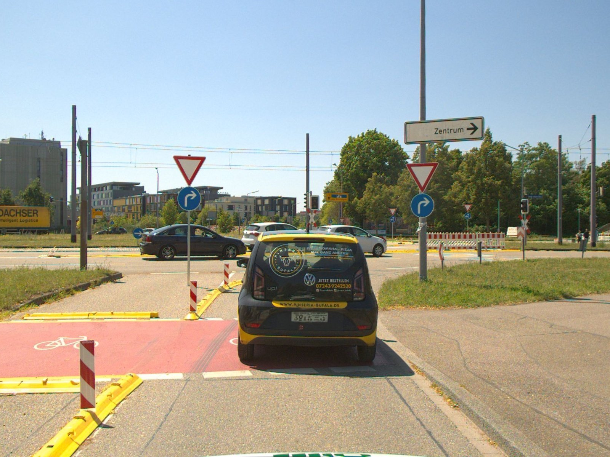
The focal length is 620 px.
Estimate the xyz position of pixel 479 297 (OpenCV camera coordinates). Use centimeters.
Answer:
(367, 139, 1305)

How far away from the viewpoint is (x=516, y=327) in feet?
30.9

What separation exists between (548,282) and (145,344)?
1165 centimetres

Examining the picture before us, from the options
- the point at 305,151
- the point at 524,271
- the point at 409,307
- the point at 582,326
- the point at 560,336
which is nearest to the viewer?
the point at 560,336

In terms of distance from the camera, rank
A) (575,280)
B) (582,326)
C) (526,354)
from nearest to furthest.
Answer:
1. (526,354)
2. (582,326)
3. (575,280)

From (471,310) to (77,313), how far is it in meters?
7.15

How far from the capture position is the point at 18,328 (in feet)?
29.6

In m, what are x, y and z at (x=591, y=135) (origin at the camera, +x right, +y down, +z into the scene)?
(19.53, -6.04, 42.53)

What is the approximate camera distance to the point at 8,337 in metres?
8.17

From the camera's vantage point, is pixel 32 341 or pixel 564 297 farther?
pixel 564 297

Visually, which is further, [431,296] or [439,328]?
[431,296]

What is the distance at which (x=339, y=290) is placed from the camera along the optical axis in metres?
6.46

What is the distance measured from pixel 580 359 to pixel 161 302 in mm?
7942

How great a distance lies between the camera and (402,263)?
25.2 metres

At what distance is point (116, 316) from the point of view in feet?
33.9

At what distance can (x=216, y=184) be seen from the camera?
1598 cm

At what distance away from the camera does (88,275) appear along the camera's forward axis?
1534 centimetres

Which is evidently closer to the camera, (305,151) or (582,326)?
(582,326)

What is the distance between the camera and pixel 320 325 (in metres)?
6.51

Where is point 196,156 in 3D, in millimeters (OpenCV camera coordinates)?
(-2888, -1826, 16284)

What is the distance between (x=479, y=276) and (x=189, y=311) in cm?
926

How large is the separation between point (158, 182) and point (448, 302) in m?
7.91

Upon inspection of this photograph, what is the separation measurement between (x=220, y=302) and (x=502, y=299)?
6.04m
